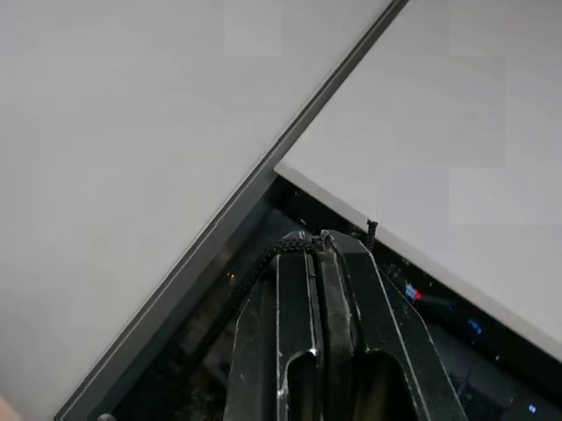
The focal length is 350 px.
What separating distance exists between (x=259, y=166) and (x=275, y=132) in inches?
3.41

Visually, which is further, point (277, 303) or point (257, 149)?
point (257, 149)

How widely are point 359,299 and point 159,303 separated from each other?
698 millimetres

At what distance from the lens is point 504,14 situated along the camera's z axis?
0.844 m

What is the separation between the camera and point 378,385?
0.199ft

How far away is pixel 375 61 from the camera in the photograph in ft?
2.702

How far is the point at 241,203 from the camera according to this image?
2.446 feet

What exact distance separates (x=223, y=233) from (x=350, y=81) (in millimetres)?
464

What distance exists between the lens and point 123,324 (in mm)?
672

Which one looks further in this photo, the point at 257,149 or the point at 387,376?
the point at 257,149

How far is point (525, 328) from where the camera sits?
2.216 ft

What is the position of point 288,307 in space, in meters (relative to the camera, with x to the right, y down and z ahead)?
(0.002, 0.019, 0.066)

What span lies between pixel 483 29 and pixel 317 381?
1.041 m

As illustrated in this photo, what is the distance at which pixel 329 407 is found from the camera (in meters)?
0.063

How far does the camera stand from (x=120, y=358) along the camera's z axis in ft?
2.217

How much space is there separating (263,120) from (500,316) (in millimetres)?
637

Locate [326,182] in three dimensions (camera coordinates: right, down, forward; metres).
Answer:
(0.110, -0.059, 0.751)

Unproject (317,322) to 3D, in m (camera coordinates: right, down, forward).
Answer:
(0.008, 0.021, 0.065)

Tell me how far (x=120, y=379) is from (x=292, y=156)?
589 millimetres

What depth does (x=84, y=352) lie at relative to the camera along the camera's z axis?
65.8cm

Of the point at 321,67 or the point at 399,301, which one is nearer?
the point at 399,301
